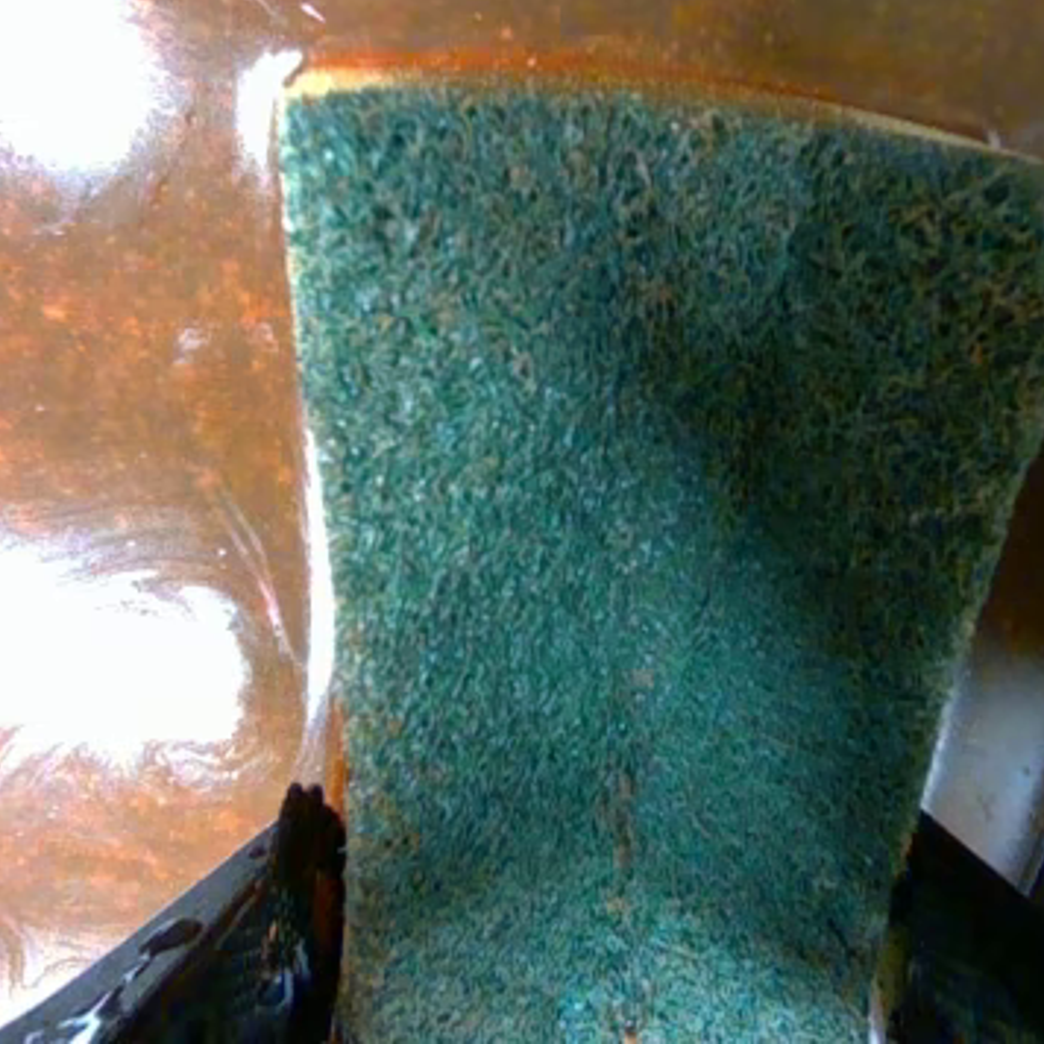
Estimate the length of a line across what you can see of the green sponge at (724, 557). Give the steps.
Physical size: about 5.1 cm
Endpoints: (332, 557), (995, 557)
Apparent size = 995 - 332 = 663 px
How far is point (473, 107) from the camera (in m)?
0.060
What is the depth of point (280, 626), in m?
0.099
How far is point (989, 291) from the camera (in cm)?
6.7
